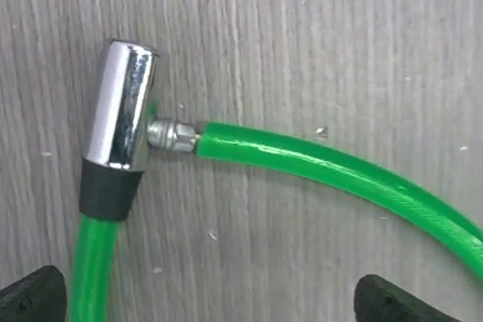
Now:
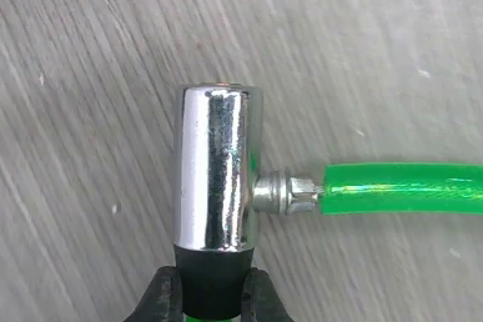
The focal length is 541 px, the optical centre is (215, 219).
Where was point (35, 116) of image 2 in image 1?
[284, 28]
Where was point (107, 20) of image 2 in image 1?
out of view
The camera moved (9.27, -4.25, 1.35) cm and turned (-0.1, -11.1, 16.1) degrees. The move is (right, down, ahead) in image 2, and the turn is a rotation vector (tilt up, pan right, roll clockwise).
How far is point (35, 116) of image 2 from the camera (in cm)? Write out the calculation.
Match in image 1: (284, 28)
Lens distortion: small
With the camera's turn undone = (284, 28) rotated by (0.1, 11.1, -16.1) degrees = (334, -7)
Shift in x = 334 - 35 = 299 px
Pixels from centre = 334 - 215 = 119 px
Depth = (focal length * move right - pixels from centre * move ahead) / shift = (541 * 9.27 - 119 * 1.35) / 299 = (5015.07 - 160.65) / 299 = 4854.42 / 299 = 16.2 cm
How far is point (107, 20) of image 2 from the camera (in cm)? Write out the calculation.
Match in image 1: out of view, so can't triangulate
Depth by eye: about 15.3 cm
